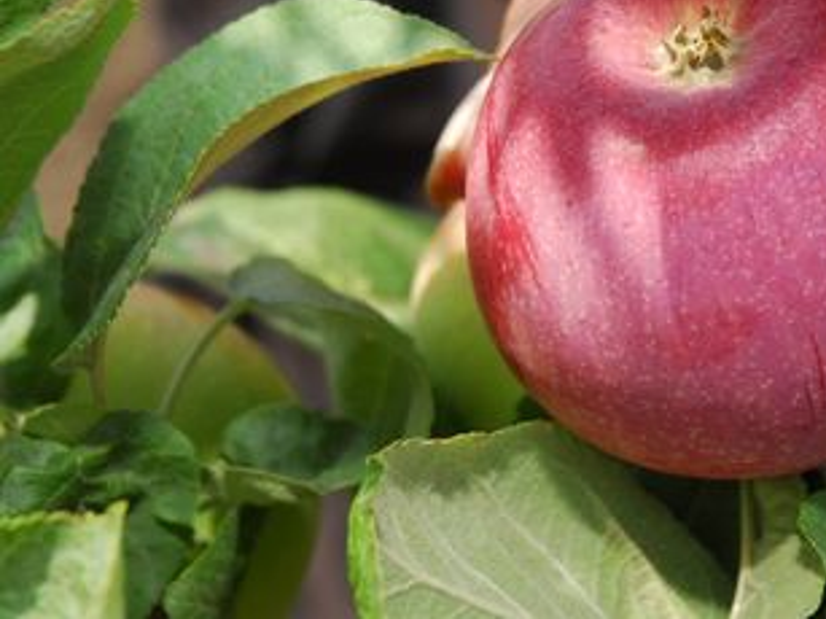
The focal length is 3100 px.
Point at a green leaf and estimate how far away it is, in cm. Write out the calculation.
Pixel: (221, 125)
Endpoints: (65, 259), (383, 6)
Size in the image = √((383 − 65)² + (259 − 6)²) = 406 px
Actual size ≈ 5.2 cm
Depth = focal length × actual size / size in the image = 3100 × 5.2 / 406 = 39.7 cm
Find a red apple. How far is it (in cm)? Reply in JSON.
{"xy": [714, 208], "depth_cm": 36.8}
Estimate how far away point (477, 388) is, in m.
0.423
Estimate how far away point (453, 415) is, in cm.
42.5
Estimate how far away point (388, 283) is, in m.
0.481
